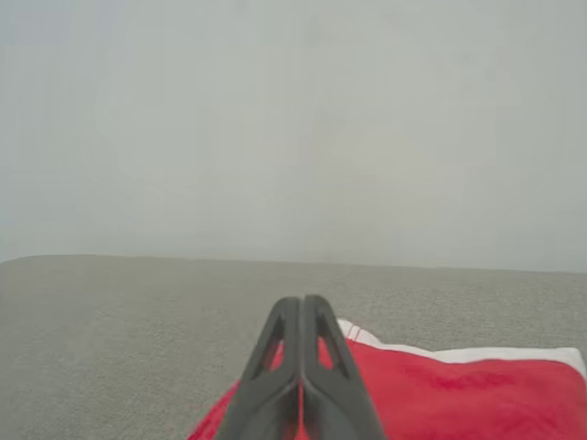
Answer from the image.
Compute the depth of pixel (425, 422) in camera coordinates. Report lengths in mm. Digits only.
201
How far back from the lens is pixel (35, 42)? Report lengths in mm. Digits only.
657
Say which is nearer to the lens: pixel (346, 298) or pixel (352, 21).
pixel (346, 298)
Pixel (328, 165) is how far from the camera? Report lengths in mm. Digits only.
556
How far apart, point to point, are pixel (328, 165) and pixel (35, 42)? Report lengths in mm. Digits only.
444
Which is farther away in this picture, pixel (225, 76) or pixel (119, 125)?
pixel (119, 125)
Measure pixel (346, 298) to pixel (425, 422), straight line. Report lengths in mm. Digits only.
179
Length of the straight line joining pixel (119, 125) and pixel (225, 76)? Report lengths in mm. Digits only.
186
